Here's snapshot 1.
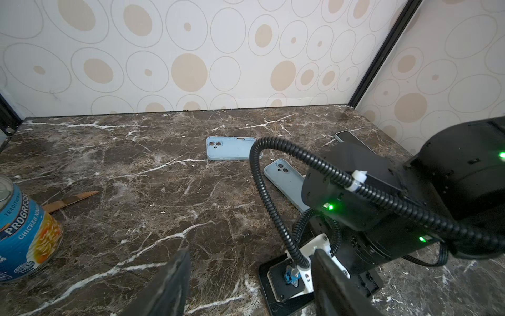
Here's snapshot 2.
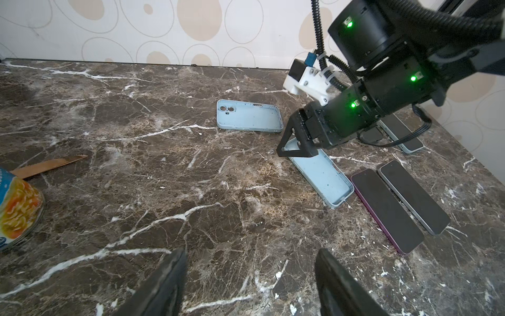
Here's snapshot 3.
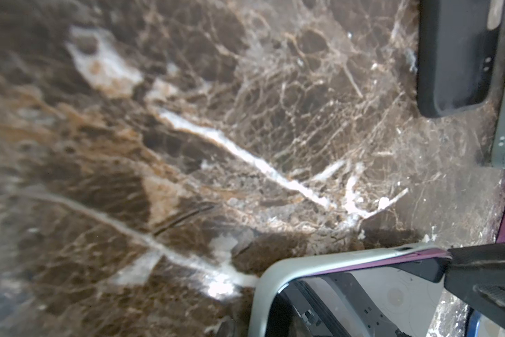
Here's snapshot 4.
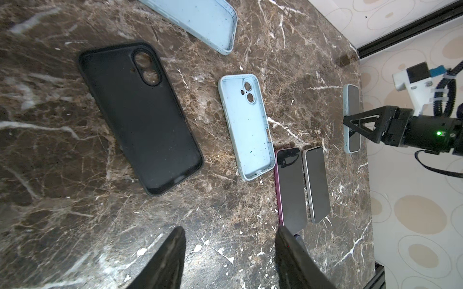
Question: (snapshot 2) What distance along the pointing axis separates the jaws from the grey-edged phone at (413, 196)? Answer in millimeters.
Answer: 228

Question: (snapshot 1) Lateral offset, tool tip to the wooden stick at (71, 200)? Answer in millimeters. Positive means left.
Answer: 318

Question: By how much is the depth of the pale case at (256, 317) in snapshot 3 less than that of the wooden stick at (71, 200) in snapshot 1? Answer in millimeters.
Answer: 226

